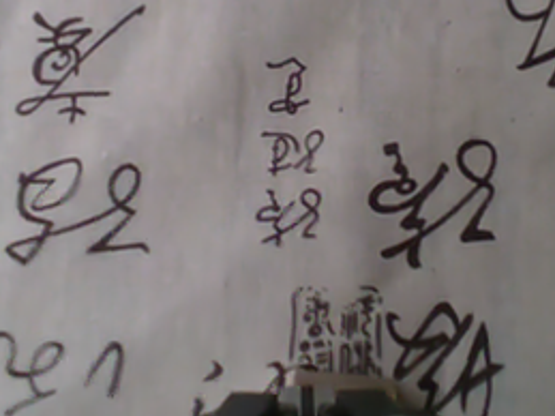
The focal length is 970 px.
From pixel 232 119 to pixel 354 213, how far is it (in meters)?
0.05

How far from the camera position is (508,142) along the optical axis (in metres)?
0.29

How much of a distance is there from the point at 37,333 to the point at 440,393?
12.2 centimetres

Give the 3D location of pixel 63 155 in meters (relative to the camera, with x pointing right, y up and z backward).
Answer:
(-0.065, 0.016, -0.299)

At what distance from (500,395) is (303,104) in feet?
0.35

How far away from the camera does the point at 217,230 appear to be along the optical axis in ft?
0.97

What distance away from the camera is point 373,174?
0.30 metres

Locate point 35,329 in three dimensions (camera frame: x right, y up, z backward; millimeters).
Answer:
(-72, -36, -296)

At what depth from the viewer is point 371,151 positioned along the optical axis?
29.6cm

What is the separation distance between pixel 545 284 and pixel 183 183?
11.4cm

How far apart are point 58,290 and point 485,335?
0.423 feet

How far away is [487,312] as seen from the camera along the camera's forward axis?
0.963 feet

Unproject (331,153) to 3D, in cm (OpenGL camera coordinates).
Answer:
(1.6, 1.7, -29.7)

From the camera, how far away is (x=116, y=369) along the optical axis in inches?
11.62

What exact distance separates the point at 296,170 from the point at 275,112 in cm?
1.9

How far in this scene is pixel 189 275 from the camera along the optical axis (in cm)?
29.6

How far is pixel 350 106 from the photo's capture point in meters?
0.30

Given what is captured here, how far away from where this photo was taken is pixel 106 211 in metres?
0.30
